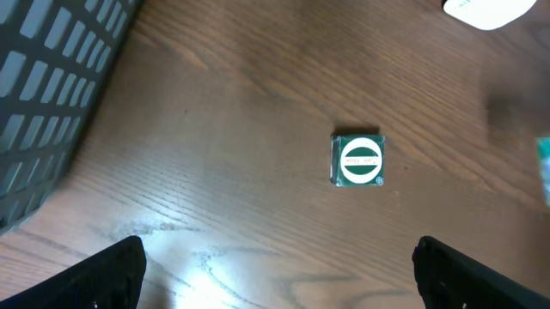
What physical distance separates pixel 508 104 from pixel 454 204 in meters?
0.170

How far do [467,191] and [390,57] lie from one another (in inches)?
8.91

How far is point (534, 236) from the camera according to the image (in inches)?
16.95

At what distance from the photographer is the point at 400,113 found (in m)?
0.378

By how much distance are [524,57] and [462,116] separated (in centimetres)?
13.4

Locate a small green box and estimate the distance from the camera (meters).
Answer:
(358, 160), 0.344 meters

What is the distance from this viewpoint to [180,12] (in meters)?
0.321

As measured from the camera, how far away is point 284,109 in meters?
0.349

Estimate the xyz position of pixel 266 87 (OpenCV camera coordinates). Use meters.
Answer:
(-0.012, -0.084, 0.344)

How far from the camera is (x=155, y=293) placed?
0.336 m

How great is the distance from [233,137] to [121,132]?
0.417 feet

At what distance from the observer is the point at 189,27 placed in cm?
32.3

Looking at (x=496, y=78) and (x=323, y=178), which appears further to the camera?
(x=496, y=78)

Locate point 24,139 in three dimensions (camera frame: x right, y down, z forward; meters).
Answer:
(-0.173, -0.011, 0.190)

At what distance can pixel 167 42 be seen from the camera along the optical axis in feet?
1.051

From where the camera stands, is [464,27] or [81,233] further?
[464,27]

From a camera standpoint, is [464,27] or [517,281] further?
[517,281]

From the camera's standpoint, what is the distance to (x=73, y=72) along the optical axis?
216 mm
